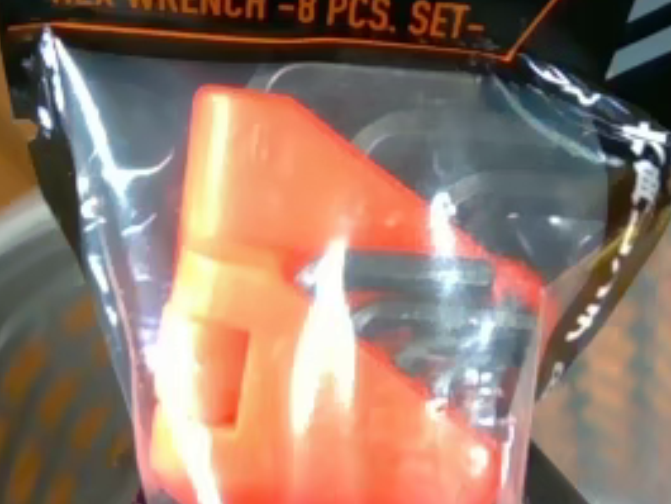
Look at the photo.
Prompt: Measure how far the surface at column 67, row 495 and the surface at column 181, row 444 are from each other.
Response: 0.312 m

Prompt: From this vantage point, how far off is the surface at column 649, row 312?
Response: 0.538 m

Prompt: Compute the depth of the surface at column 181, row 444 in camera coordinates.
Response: 0.079 m

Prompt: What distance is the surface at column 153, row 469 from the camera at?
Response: 0.081 m

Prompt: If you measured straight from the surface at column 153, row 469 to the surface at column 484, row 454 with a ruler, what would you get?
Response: 0.032 m

